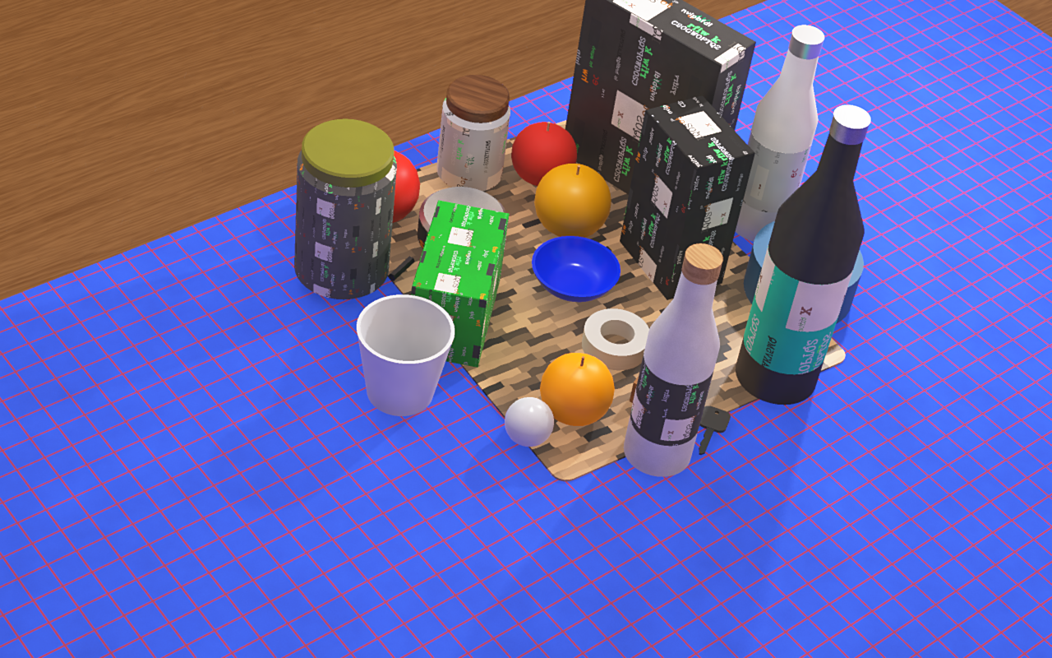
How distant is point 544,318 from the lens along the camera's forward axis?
67.33 inches

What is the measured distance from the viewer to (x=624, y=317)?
66.74 inches

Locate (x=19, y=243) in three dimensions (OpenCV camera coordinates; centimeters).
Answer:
(-82.1, -13.8, 296.8)

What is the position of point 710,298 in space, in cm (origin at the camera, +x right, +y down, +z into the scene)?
(14.8, -2.4, 146.4)

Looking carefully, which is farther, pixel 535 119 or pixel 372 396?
pixel 535 119

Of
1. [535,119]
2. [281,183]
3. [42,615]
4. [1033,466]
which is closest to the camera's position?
[42,615]

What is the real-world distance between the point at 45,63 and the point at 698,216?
1.961 metres

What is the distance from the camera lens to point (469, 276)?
63.58 inches

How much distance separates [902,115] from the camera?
6.580 ft

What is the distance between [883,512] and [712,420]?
170 millimetres

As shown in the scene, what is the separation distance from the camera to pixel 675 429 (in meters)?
1.543

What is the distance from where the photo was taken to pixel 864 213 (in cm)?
187.7

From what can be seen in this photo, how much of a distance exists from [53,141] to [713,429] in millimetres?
1863

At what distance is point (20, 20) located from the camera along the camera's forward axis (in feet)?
11.127

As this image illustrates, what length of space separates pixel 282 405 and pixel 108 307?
0.197 m

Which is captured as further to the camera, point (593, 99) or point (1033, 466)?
point (593, 99)

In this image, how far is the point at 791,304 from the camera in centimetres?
158.0
